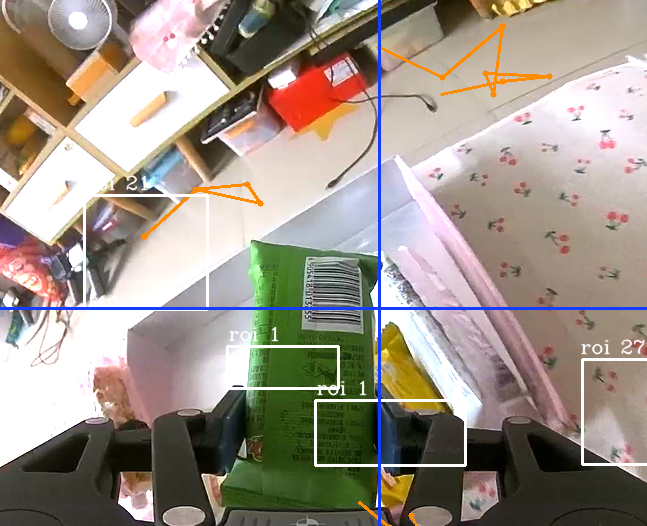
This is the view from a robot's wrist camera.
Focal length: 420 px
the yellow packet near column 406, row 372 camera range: 8.1 inches
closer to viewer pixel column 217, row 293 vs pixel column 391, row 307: pixel column 391, row 307
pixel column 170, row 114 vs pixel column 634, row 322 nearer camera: pixel column 634, row 322
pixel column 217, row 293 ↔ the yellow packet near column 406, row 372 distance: 6.4 inches
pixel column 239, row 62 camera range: 33.6 inches
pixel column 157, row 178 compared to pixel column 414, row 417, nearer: pixel column 414, row 417
